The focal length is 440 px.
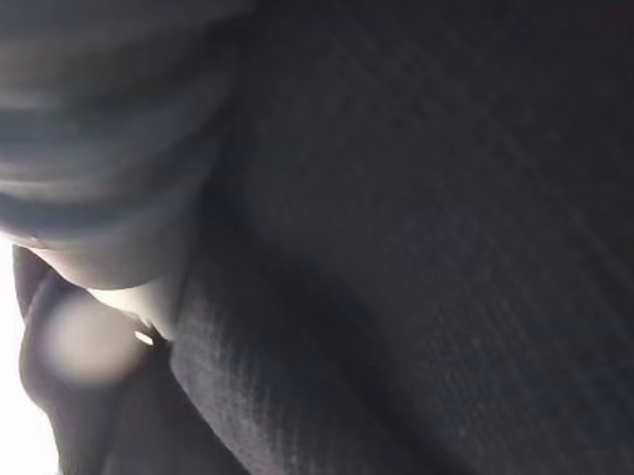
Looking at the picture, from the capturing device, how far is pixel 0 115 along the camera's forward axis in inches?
2.63

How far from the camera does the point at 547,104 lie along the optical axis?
0.236 ft

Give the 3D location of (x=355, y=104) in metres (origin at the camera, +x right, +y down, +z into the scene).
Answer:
(0.006, -0.023, 0.080)

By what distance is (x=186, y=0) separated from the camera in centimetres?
6.6

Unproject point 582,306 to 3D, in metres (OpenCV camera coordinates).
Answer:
(0.040, 0.011, 0.070)

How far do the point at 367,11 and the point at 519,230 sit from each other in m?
0.044

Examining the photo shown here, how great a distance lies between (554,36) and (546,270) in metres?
0.035

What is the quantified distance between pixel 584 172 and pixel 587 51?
0.017m

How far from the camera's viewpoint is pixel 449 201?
7.9cm

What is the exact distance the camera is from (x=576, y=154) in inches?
2.77

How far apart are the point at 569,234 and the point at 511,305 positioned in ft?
0.046

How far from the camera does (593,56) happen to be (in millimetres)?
70

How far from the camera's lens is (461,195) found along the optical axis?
0.078 metres

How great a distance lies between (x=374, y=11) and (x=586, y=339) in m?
0.062

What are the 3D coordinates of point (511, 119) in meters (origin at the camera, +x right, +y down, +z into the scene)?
(0.030, -0.018, 0.074)

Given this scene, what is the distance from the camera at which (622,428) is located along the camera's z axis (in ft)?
0.223

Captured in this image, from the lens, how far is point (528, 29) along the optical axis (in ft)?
0.238

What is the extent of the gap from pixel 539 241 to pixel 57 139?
7.8cm
